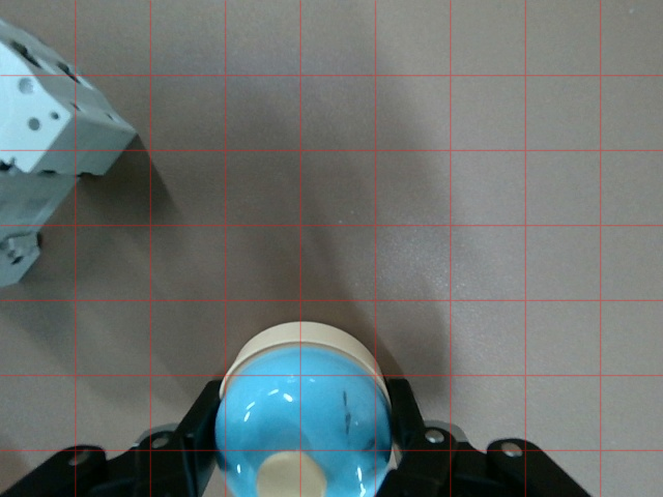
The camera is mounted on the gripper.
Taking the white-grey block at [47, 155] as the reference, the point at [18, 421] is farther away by 4.8 centimetres.
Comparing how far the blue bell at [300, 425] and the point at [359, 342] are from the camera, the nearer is the blue bell at [300, 425].
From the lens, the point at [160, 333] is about 14.7 centimetres away.
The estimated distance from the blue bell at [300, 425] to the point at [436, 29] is 13.1 centimetres.
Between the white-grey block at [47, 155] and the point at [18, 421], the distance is 11.2 centimetres.
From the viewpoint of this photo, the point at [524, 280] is 14.3 centimetres away.
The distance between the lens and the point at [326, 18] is 12.9 centimetres.
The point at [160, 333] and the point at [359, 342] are 7.4 centimetres apart.
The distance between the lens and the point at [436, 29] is 13.0 centimetres.
